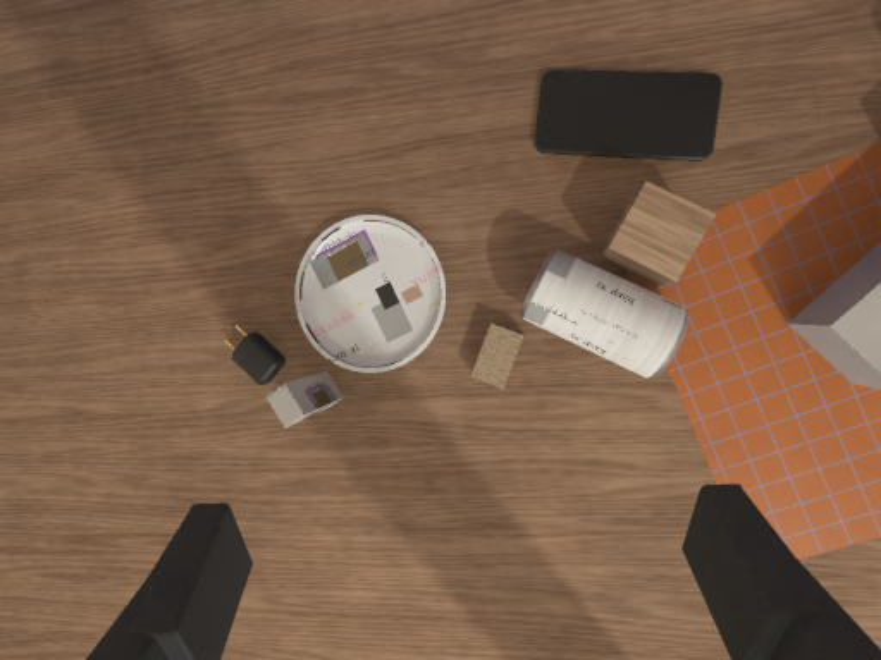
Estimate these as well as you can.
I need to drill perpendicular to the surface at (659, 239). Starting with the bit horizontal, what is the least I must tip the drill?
90°

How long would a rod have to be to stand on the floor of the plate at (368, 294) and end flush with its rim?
0.9 centimeters

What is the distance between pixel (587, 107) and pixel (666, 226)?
13.6 centimeters

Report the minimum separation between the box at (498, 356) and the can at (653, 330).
1.4 centimeters

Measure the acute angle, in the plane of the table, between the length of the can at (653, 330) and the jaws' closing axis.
28°

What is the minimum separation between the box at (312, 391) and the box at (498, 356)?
13.3 centimeters

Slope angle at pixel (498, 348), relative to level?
0°

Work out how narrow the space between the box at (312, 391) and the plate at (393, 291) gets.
1.4 centimeters

